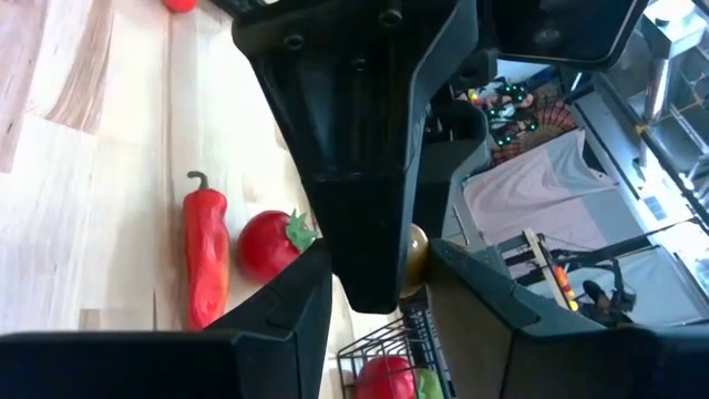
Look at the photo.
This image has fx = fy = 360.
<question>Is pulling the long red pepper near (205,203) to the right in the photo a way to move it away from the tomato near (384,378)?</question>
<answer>no</answer>
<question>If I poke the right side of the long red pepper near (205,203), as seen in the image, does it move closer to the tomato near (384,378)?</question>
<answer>no</answer>
